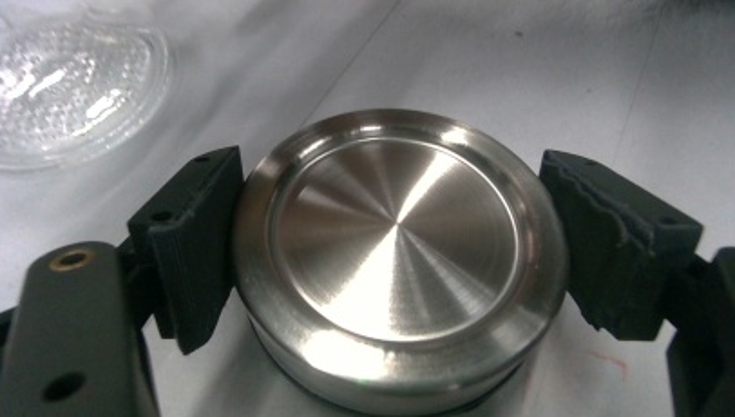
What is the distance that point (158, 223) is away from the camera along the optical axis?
0.069 m

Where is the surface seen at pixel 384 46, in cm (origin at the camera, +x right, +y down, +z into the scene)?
(0.6, -5.9, 14.3)

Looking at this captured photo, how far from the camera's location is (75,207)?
114mm

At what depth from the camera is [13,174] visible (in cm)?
11.9

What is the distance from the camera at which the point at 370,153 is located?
0.296 ft

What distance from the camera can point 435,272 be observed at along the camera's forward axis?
0.076m

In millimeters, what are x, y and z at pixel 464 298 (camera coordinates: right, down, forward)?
(18, 17, 74)

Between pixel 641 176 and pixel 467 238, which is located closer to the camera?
pixel 467 238

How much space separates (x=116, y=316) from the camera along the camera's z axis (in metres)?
0.055

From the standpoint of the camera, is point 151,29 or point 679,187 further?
point 151,29

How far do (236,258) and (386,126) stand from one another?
4.5 centimetres

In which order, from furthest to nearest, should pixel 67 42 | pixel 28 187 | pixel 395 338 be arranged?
1. pixel 67 42
2. pixel 28 187
3. pixel 395 338

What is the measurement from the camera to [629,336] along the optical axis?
0.073 meters

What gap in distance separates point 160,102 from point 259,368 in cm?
9.4

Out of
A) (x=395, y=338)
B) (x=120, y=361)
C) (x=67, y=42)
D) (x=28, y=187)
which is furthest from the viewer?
(x=67, y=42)

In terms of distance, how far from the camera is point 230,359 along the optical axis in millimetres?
96

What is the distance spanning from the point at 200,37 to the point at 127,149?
0.169 ft

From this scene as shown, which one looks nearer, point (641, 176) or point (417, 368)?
point (417, 368)

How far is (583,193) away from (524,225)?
0.57 inches

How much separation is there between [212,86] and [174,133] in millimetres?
22

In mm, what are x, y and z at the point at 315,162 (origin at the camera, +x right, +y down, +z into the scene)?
(-12, -10, 89)

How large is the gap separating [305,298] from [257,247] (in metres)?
0.014

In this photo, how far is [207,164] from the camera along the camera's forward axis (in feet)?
0.289
